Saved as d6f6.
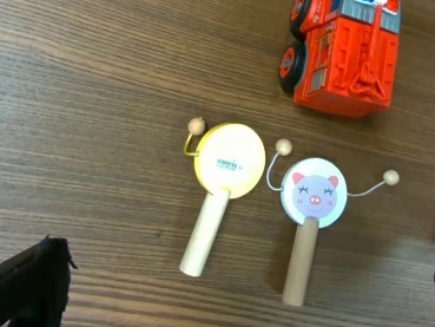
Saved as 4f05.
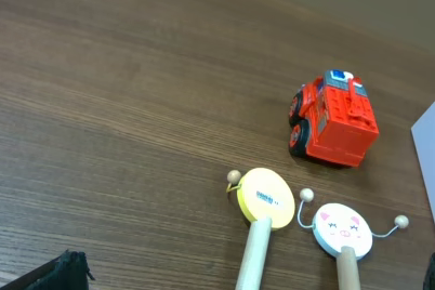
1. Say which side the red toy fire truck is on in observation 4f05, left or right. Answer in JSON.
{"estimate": "right"}
